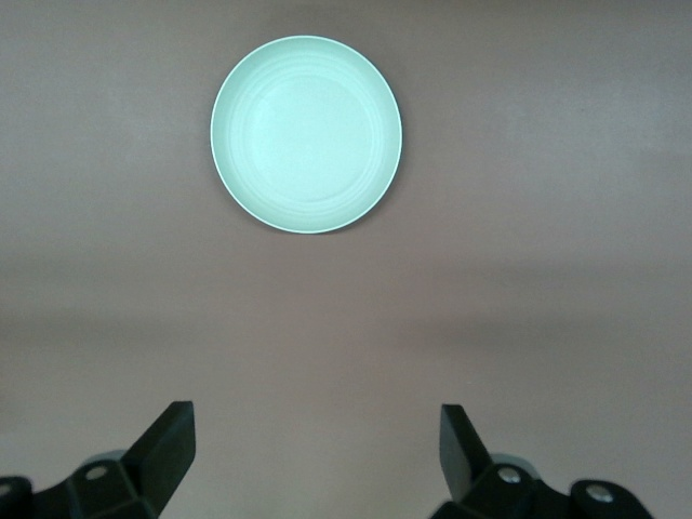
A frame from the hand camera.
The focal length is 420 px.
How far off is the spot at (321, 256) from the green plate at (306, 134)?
15 centimetres
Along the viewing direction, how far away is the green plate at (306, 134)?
51 centimetres
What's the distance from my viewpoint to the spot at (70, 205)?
53 centimetres
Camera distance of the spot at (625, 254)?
54 centimetres
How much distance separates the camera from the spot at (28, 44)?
50 centimetres
